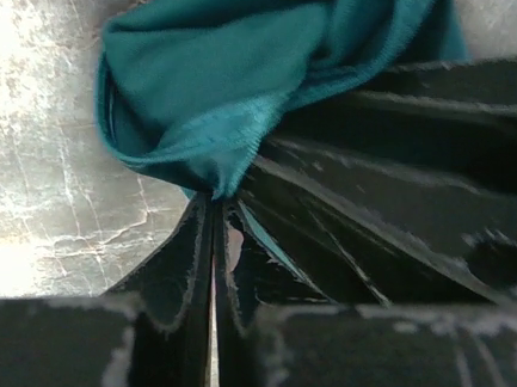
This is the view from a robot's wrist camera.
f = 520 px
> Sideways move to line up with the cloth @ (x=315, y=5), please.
Right 1.0 in.
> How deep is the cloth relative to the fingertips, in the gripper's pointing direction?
0.9 in.
